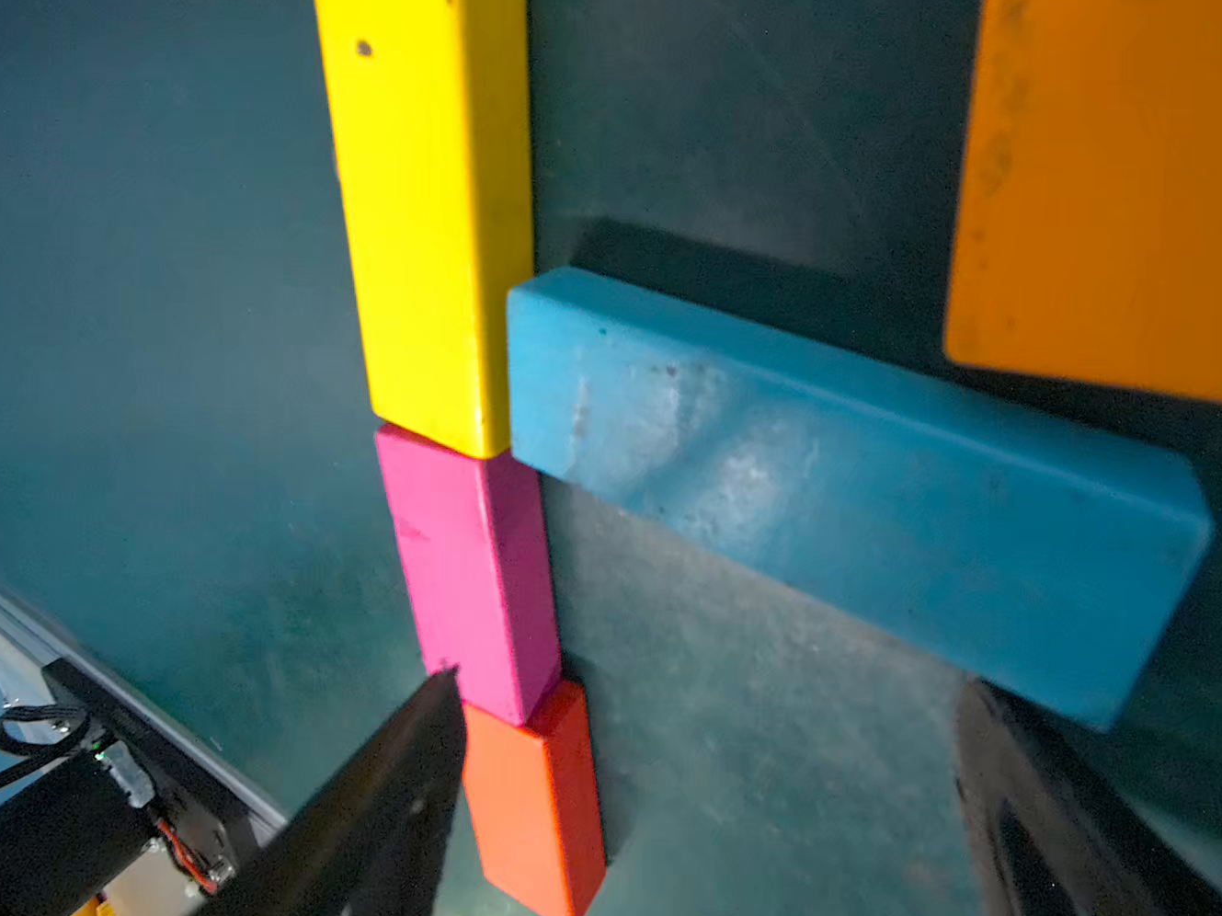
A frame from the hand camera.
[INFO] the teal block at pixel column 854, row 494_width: 3.8 centimeters.
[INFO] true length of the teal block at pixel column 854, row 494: 9.0 centimeters.
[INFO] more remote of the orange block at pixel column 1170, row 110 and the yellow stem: The yellow stem.
